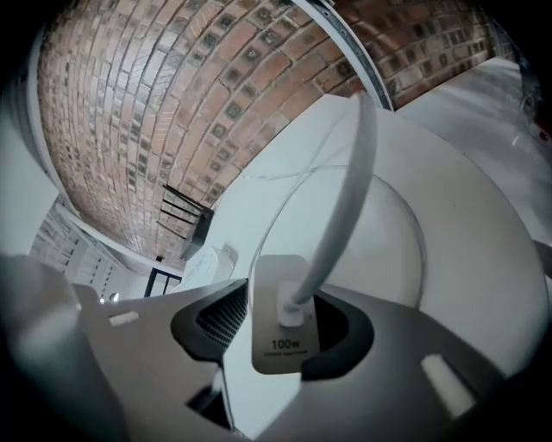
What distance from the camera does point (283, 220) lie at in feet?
0.52

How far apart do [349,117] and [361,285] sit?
0.699 feet

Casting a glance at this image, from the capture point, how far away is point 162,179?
1.538ft

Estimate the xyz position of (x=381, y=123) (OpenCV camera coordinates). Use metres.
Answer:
(0.119, -0.106, 0.104)

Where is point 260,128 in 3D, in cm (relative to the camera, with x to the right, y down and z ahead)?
(-4.8, -26.9, 34.4)

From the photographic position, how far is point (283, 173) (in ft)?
0.70

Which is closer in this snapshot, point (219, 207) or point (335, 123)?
point (335, 123)

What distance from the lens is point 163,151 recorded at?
1.222 feet

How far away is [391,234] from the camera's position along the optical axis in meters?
0.07

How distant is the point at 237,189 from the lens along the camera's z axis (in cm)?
38.9

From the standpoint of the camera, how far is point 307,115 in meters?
0.27

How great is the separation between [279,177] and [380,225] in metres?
0.17

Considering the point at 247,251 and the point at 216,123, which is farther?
the point at 216,123

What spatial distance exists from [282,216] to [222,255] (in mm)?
121

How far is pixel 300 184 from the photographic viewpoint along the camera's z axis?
165 mm

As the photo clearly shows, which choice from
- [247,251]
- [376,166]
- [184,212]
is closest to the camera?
[376,166]

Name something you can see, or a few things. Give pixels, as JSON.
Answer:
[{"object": "charger", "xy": [279, 346]}]

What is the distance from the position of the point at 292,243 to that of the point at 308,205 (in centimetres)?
4.4
